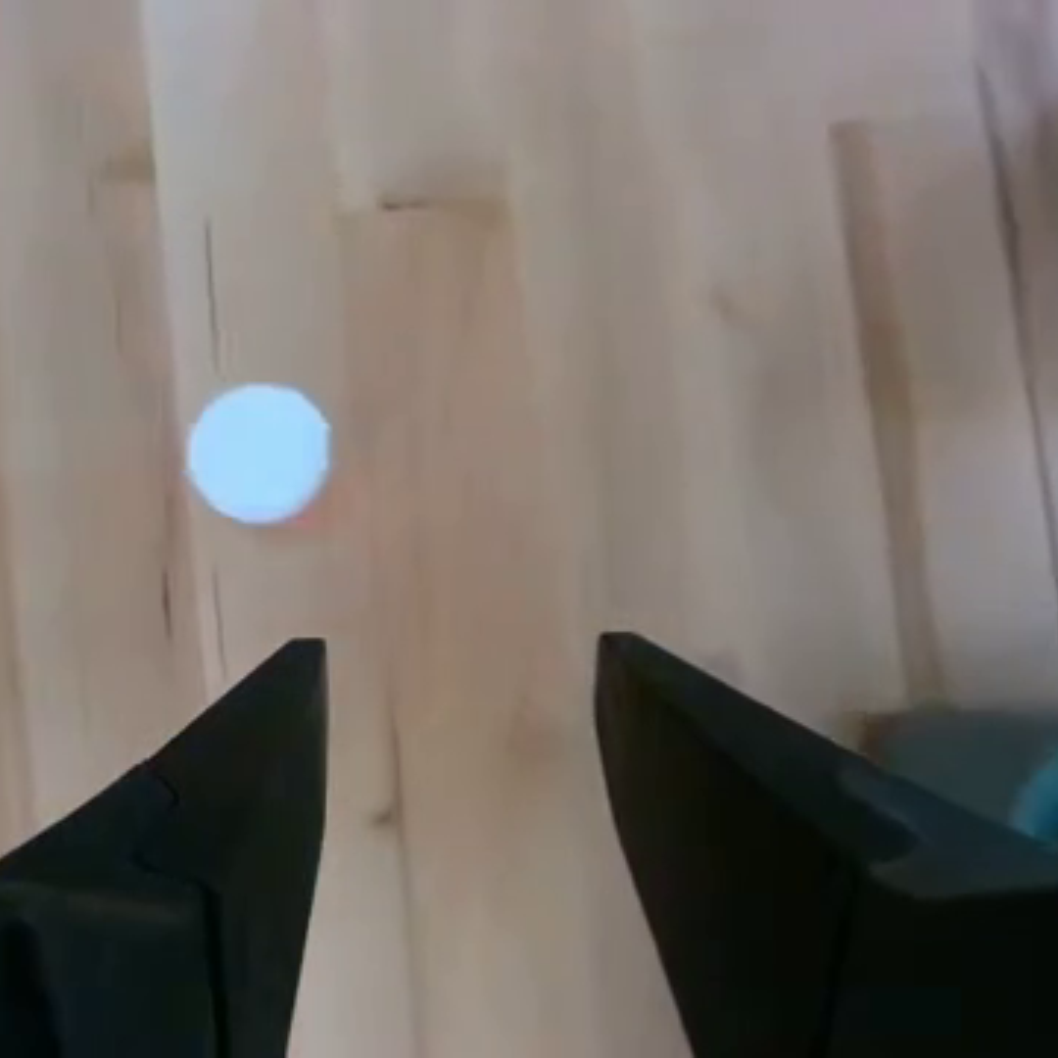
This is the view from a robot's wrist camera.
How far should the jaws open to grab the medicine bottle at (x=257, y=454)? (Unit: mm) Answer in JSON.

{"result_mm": 26}

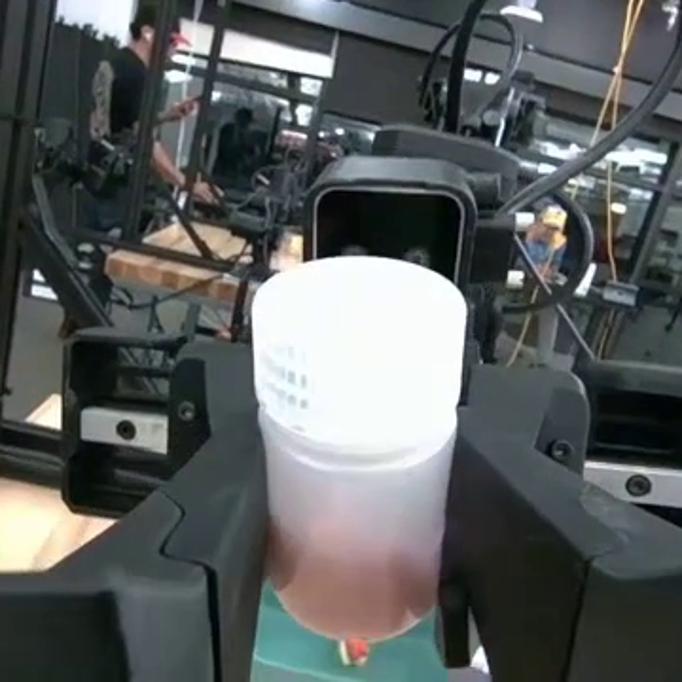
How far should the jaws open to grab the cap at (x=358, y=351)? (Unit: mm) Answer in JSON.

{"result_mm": 29}

